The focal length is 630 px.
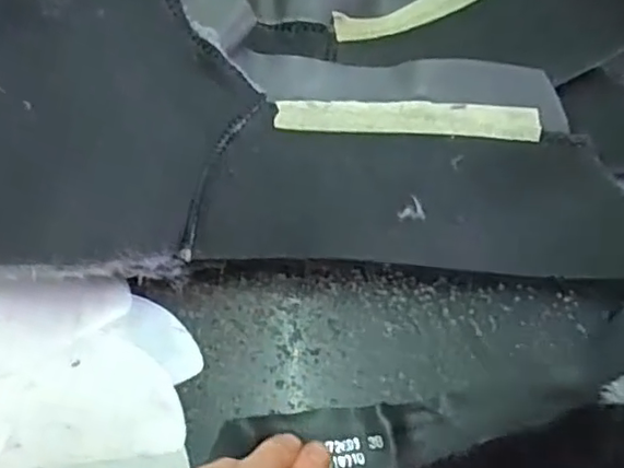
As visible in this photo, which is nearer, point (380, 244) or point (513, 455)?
point (513, 455)

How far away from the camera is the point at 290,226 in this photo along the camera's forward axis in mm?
324

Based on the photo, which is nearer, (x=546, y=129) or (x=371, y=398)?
(x=371, y=398)

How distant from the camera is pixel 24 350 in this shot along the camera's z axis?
0.963 feet

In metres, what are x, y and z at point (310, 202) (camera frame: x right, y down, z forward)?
(-0.001, -0.016, 0.329)

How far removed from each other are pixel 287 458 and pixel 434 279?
13.0 centimetres

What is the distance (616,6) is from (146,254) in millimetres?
318

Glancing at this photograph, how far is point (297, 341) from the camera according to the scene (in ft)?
1.061

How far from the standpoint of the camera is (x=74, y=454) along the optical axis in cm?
28.1

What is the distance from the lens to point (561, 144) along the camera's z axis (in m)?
0.376

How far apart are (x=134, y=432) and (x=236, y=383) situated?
53mm

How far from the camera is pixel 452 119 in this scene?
359mm

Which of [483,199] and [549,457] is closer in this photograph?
[549,457]

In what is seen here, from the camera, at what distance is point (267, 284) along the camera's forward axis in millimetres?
337

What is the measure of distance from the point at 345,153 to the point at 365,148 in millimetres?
11

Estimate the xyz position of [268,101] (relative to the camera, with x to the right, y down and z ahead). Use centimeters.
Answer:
(-2.4, -7.4, 34.6)

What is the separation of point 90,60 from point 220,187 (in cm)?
9.8

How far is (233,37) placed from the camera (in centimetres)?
35.0

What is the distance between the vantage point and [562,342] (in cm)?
34.0

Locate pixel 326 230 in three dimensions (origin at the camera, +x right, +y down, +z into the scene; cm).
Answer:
(0.7, -0.2, 32.5)

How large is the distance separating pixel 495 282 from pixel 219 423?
0.165m

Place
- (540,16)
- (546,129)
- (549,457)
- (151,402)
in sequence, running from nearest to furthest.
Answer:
(549,457) < (151,402) < (546,129) < (540,16)

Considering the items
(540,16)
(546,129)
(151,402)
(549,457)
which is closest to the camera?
(549,457)
